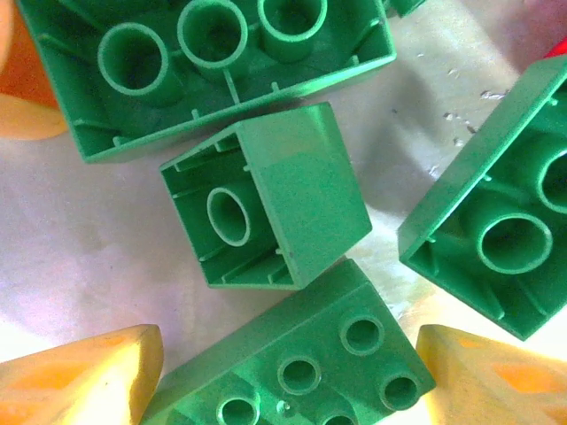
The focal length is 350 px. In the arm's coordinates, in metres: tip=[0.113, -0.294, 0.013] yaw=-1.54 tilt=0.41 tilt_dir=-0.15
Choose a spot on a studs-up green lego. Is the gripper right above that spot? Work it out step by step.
Studs-up green lego: at (301, 354)
Going straight down, the gripper lands at: (287, 320)
Error right in the image ≈ 0.002 m
Error up in the image ≈ 0.003 m
Image right, in the arm's axes = (cos(yaw), sin(yaw)) = (cos(-1.54), sin(-1.54)) = (0.031, -1.000)
Image up, in the arm's axes = (-sin(yaw), cos(yaw)) = (1.000, 0.031)
Move = error right × image right + error up × image up = 0.002 × (0.031, -1.000) + 0.003 × (1.000, 0.031) = (0.003, -0.002) m
Target = tip + move = (0.113, -0.294) + (0.003, -0.002) = (0.116, -0.296) m
Length of the move = √(0.003² + (-0.002)²) = 0.004 m
Lined up (within 0.02 m)? 0.004 < 0.02, so yes
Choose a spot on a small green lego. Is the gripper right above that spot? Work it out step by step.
Small green lego: at (266, 195)
Going straight down, the gripper lands at: (287, 320)
Error right in the image ≈ -0.006 m
Error up in the image ≈ 0.036 m
Image right, in the arm's axes = (cos(yaw), sin(yaw)) = (cos(-1.54), sin(-1.54)) = (0.031, -1.000)
Image up, in the arm's axes = (-sin(yaw), cos(yaw)) = (1.000, 0.031)
Move = error right × image right + error up × image up = -0.006 × (0.031, -1.000) + 0.036 × (1.000, 0.031) = (0.036, 0.007) m
Target = tip + move = (0.113, -0.294) + (0.036, 0.007) = (0.149, -0.287) m
Length of the move = √(0.036² + 0.007²) = 0.037 m
Lined up (within 0.02 m)? 0.037 ≥ 0.02, so no
